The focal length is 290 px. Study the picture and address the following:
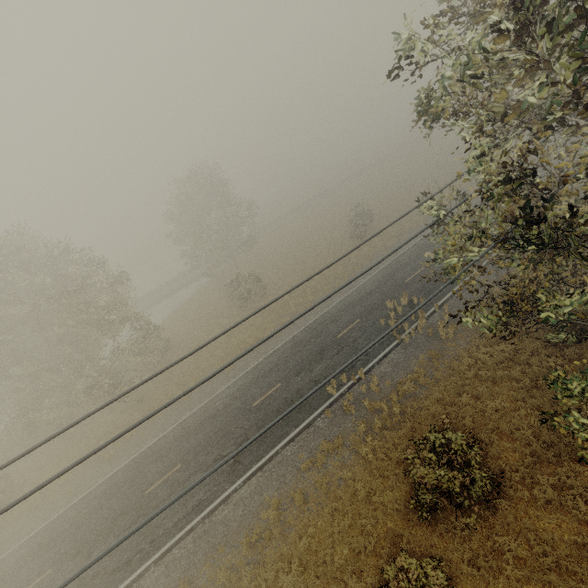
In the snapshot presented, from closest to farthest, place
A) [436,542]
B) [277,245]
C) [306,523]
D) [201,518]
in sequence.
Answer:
[436,542] < [306,523] < [201,518] < [277,245]

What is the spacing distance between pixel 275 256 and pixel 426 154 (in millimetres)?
33137

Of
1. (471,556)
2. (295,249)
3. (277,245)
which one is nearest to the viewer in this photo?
(471,556)

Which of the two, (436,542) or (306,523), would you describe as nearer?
(436,542)

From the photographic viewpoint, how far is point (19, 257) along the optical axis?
20.1m

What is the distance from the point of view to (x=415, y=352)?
1770 centimetres

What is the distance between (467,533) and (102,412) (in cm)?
2713

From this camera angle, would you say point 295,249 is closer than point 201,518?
No

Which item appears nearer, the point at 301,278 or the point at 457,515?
the point at 457,515

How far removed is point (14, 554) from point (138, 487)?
307 inches

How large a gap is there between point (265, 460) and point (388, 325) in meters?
11.3

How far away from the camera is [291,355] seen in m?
21.5

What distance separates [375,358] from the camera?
18297 mm

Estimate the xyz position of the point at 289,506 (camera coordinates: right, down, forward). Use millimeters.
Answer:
(-188, 9682, 13383)

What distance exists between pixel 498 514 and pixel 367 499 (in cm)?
472

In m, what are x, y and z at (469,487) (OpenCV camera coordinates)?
(5.99, 6.58, 10.01)

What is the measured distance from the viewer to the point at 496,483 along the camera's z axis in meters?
10.5

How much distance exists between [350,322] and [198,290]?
81.2 ft

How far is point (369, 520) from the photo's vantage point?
11.7 m

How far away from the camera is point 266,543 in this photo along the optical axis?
12555 millimetres

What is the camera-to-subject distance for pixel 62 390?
859 inches
